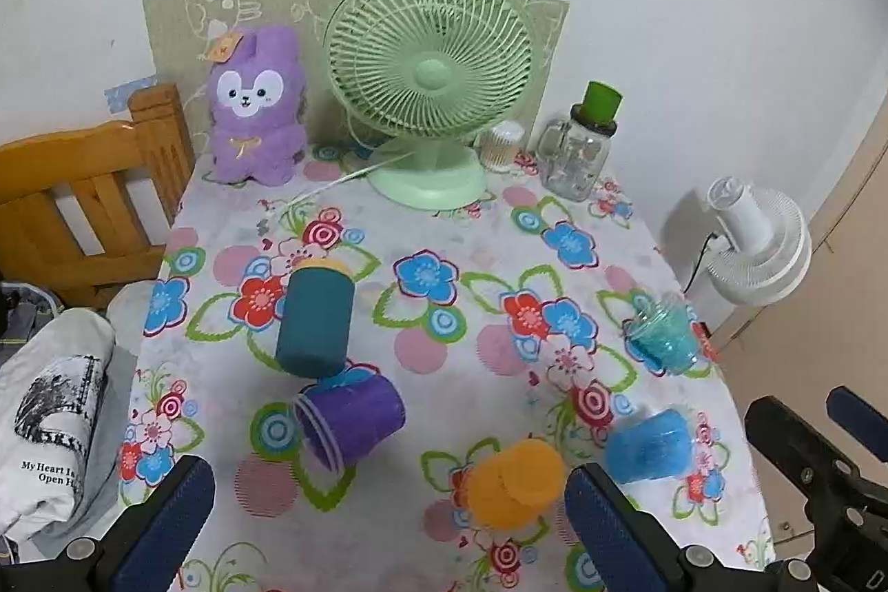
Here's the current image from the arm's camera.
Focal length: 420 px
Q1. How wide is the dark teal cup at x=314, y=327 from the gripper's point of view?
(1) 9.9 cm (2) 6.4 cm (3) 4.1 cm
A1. 2

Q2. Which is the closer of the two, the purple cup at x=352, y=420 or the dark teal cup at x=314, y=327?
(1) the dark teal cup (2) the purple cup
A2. 2

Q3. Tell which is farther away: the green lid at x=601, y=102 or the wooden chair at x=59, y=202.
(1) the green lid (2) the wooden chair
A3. 2

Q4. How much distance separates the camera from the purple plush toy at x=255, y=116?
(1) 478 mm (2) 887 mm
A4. 1

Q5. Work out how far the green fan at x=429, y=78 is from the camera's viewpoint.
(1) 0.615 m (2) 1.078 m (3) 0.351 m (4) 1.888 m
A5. 3

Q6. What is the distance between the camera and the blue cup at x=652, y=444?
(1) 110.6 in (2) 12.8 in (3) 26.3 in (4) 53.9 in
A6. 2

